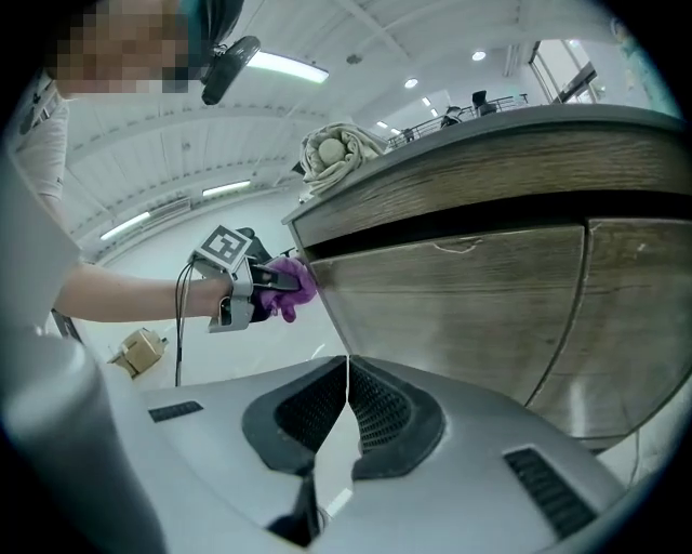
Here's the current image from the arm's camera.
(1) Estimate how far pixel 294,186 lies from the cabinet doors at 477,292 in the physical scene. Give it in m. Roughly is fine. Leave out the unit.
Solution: 6.1
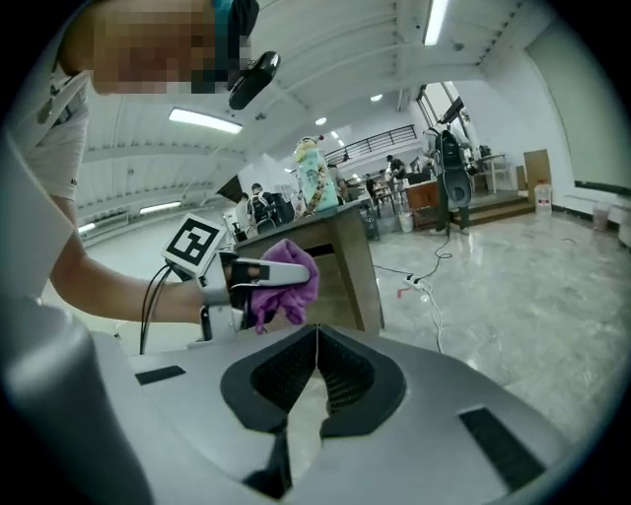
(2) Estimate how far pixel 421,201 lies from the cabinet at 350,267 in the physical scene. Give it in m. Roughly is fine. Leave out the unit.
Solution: 2.4
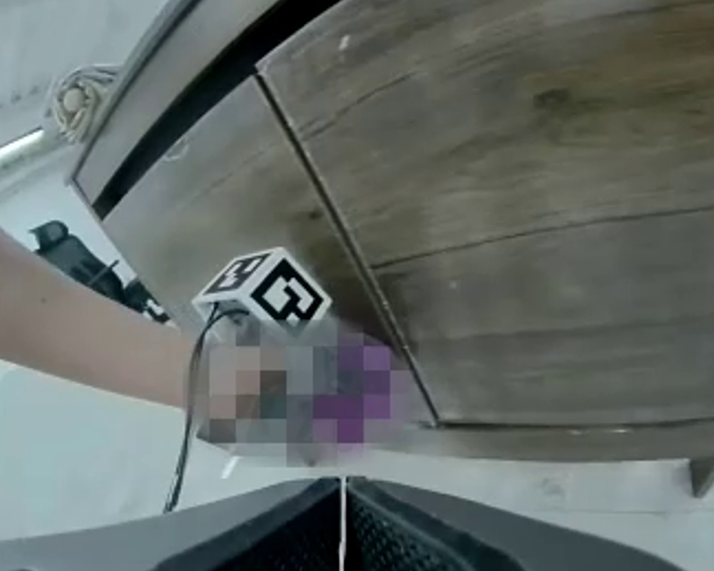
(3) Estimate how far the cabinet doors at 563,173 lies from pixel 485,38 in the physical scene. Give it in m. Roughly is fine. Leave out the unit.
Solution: 0.1
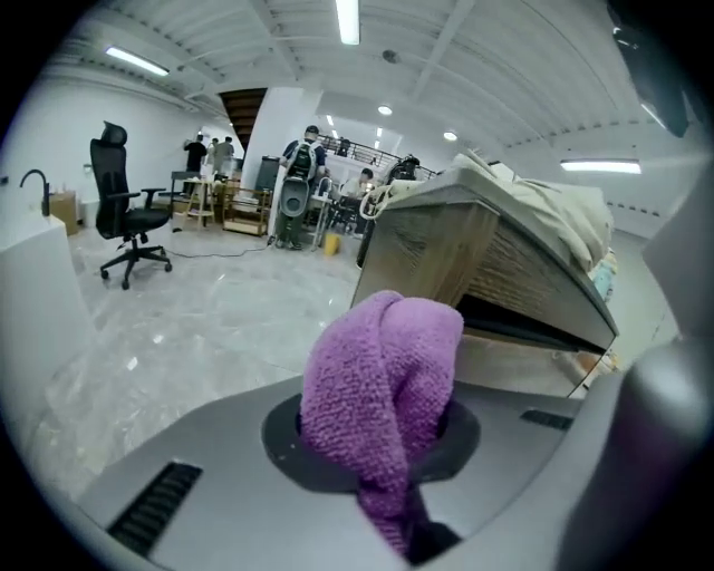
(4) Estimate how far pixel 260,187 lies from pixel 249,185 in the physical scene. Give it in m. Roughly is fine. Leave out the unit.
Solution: 0.2
